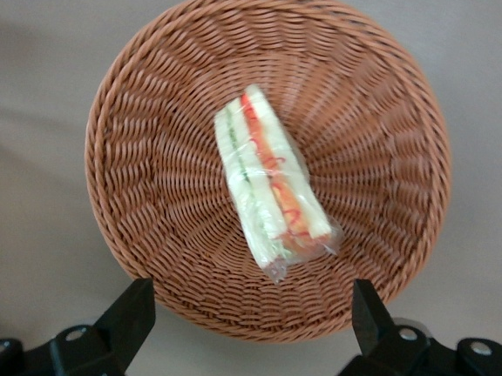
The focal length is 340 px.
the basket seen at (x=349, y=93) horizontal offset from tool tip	right 7 centimetres
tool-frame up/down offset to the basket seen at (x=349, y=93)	up 10 centimetres
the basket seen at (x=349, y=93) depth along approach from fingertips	14 centimetres
